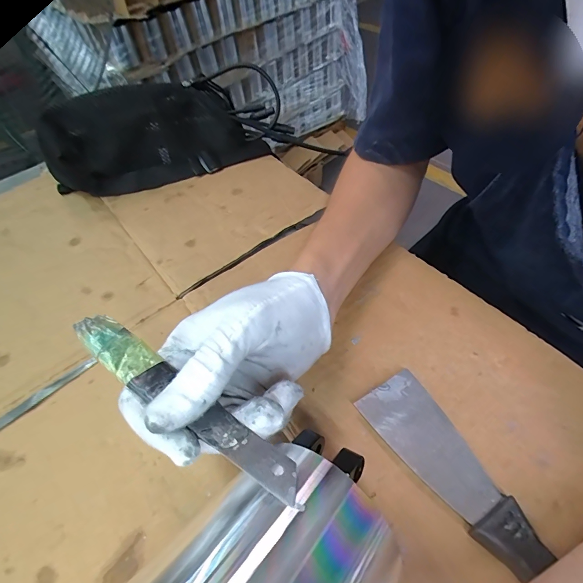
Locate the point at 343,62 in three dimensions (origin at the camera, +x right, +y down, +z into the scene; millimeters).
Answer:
(276, -1225, 1863)

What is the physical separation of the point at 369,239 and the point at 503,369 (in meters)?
0.142

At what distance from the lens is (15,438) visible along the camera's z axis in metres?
0.255

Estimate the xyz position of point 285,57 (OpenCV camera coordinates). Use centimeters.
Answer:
(-2.7, -106.8, 159.4)

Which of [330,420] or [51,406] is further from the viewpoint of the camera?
[51,406]

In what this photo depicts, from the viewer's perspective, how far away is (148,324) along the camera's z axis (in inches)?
12.15

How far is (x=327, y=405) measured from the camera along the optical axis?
0.249 meters

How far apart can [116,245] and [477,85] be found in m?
0.362

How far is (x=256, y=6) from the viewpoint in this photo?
54.10 inches

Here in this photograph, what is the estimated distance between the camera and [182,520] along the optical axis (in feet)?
0.705

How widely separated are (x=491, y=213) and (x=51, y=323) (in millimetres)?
395

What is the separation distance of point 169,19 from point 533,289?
1.467m

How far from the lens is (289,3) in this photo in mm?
1456

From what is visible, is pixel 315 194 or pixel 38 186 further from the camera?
pixel 38 186

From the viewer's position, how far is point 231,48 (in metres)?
1.415

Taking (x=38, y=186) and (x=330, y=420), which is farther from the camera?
(x=38, y=186)

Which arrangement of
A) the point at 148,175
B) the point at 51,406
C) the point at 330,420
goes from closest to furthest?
the point at 330,420, the point at 51,406, the point at 148,175

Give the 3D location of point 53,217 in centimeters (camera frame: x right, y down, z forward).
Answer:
(-28.2, -8.8, 41.4)

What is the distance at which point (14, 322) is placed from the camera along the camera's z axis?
1.054ft

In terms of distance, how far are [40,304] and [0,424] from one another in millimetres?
115

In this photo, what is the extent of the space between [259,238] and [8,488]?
0.275 metres

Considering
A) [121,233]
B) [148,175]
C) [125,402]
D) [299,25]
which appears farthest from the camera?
[299,25]

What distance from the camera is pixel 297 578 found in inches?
5.44
